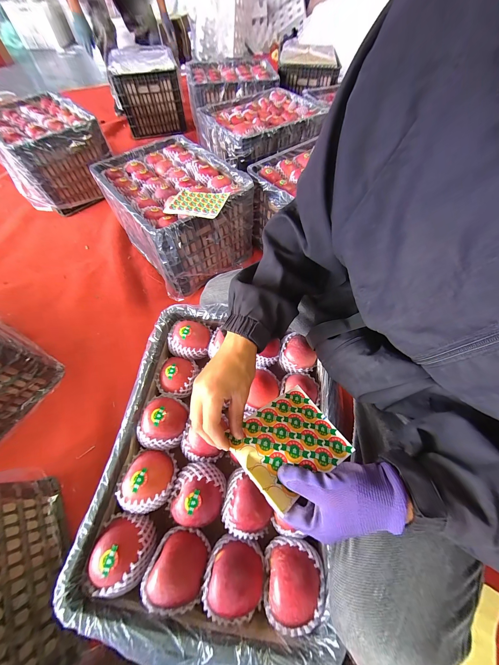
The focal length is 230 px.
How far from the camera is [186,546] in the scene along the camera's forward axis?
343 millimetres

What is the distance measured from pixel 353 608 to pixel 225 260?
91.5 cm

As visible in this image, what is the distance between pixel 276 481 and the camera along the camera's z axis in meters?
0.281

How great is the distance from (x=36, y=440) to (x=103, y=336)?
340 mm

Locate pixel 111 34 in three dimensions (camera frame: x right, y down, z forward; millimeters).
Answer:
(-885, -1913, 1465)

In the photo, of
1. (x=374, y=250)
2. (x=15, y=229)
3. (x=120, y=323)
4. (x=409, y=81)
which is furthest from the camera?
(x=15, y=229)

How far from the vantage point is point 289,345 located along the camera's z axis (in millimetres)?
479

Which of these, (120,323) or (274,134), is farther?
(274,134)

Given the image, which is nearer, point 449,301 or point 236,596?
point 449,301

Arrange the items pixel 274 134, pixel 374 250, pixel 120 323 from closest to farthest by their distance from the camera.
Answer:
pixel 374 250 < pixel 120 323 < pixel 274 134

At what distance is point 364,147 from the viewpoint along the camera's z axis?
20.0 centimetres

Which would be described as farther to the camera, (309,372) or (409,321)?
(309,372)

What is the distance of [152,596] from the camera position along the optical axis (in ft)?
1.011

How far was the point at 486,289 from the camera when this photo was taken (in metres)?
0.153

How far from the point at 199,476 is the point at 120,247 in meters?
1.014

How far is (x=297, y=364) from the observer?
46.9 cm

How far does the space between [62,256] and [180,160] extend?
66.9 cm

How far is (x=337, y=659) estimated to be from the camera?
0.898 feet

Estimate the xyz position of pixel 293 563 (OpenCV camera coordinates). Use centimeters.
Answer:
(6.2, 32.7, 32.3)

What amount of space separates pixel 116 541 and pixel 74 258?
1082 mm

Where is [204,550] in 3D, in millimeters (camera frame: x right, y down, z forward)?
(-69, 333, 350)

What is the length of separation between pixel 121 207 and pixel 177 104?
1.394 m

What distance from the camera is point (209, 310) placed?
0.512 metres
